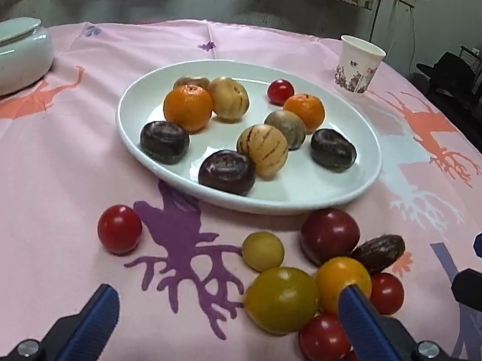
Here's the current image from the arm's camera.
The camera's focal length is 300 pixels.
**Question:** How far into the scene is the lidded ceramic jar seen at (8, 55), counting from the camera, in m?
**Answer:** Approximately 0.270 m.

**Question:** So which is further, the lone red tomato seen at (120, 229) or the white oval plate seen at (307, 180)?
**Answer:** The white oval plate is the farther one.

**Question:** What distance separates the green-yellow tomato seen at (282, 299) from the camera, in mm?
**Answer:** Around 151 mm.

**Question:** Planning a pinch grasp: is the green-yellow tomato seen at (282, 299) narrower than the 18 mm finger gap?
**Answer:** No.

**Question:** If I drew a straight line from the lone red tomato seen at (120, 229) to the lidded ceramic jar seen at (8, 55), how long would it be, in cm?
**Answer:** I get 30.4 cm.

